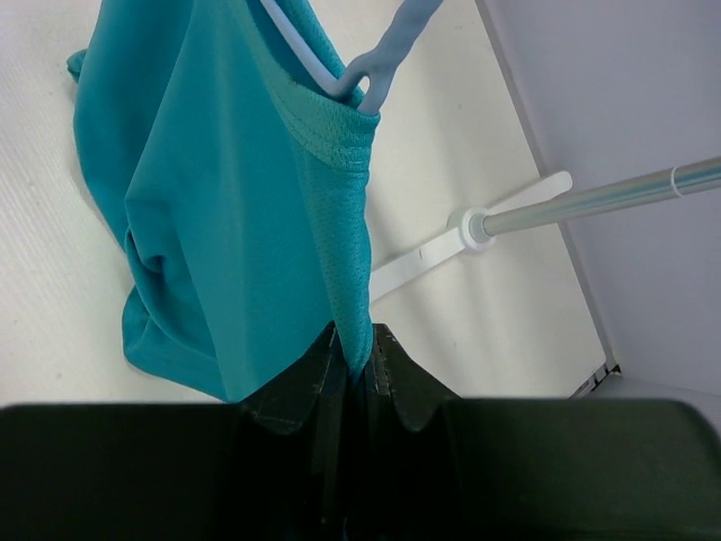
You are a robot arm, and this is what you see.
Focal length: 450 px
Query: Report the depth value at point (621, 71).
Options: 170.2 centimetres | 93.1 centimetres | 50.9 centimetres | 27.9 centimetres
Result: 50.9 centimetres
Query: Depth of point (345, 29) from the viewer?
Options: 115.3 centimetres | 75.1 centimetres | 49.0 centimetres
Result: 49.0 centimetres
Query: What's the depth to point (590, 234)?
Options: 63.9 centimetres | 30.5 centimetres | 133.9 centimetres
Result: 63.9 centimetres
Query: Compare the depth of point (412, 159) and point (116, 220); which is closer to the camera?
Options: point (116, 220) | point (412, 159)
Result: point (116, 220)
